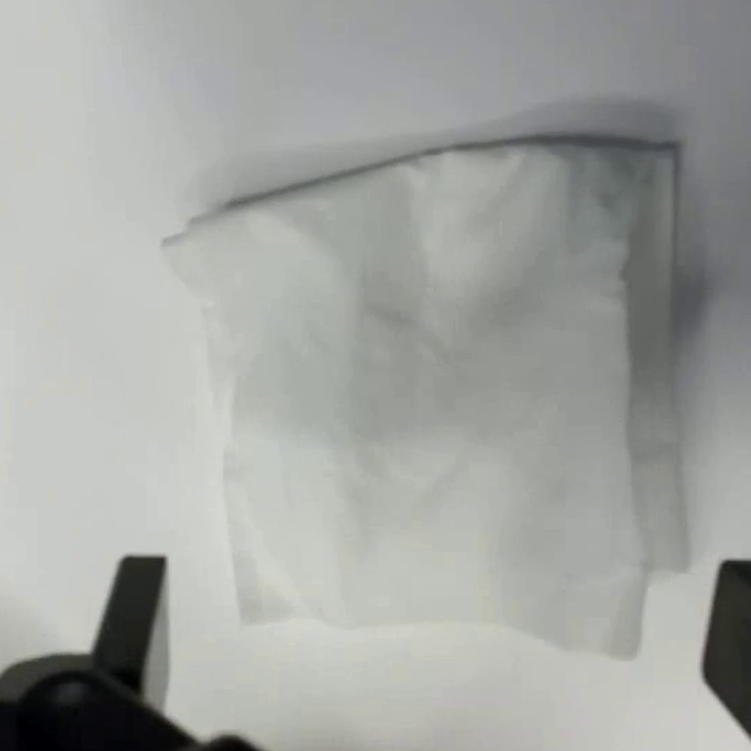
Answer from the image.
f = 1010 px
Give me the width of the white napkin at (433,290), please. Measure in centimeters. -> 10.6 centimeters
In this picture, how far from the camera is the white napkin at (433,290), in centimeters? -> 22.7 centimeters
